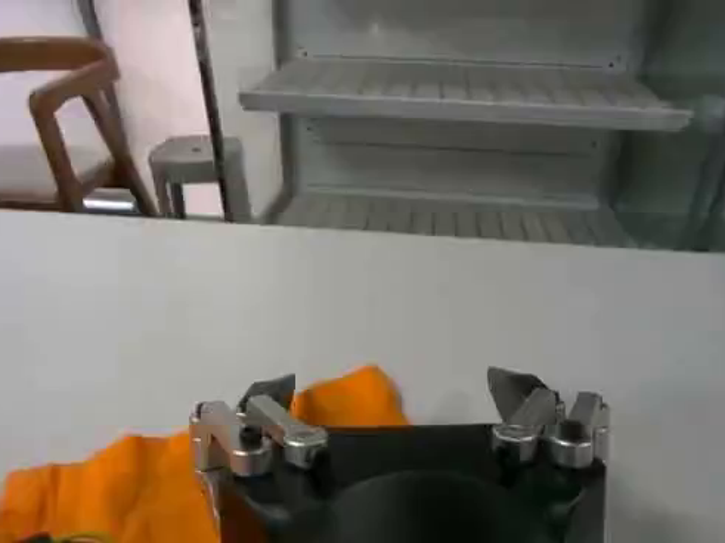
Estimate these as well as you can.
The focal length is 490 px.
| the point at (529, 329) depth value | 27.1 cm |
| depth to the point at (161, 353) | 25.9 cm |
| farther of the point at (344, 245) and the point at (46, 503) | The point at (344, 245) |
| the point at (19, 33) camera distance | 167.9 cm |
